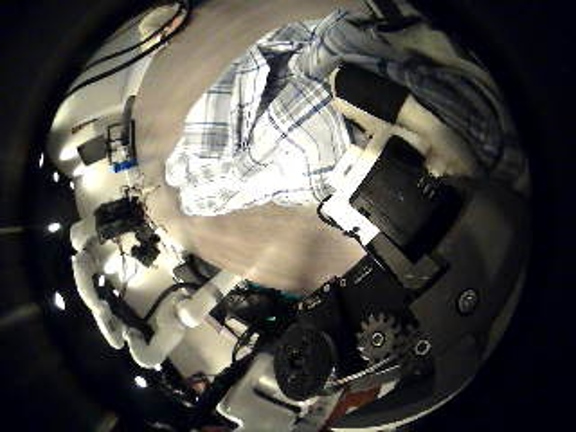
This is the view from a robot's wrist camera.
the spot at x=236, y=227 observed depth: 31 cm.
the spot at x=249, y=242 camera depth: 31 cm.
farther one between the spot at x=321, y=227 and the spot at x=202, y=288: The spot at x=202, y=288.
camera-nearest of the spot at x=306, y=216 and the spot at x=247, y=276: The spot at x=306, y=216.
